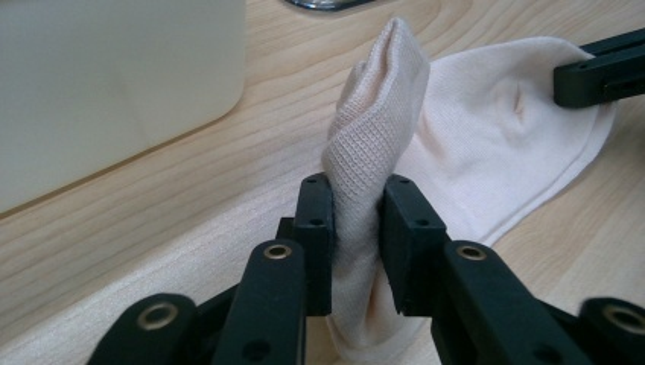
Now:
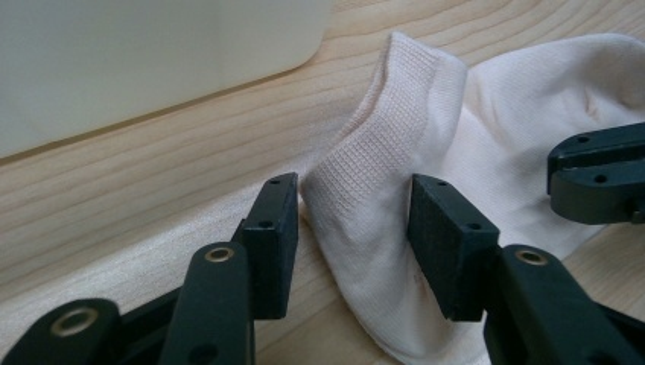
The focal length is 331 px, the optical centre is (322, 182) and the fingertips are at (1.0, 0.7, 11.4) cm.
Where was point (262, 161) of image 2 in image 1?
[191, 210]
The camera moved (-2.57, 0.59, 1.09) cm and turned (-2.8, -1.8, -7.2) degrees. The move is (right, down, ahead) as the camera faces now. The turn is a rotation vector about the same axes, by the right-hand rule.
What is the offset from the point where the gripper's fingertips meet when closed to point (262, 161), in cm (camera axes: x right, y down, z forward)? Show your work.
In image 1: (191, 210)
Lens distortion: small
Corrected for the turn = (191, 210) rotated by (2.8, 1.8, 7.2) degrees = (202, 178)
Disparity in x = 202 - 262 = -60 px
Pixels from centre = 202 - 322 = -120 px
Depth = (focal length * move right - pixels from centre * move ahead) / disparity = (331 * (-2.57) - (-120) * 1.09) / (-60) = (-850.67 - (-130.8)) / (-60) = -719.87 / (-60) = 12.0 cm
Right of the camera = (x - centre x) * depth / focal length = (262 - 322) * 12.0 / 331 = -2.2 cm
Down from the camera = (y - centre y) * depth / focal length = (161 - 182) * 12.0 / 331 = -0.8 cm
Offset = (right, down, depth) - fingertips = (-2.2, -0.8, 12.0) - (1.0, 0.7, 11.4) = (-3.2, -1.5, 0.6) cm
Would the fingertips close on that exact spot? maybe
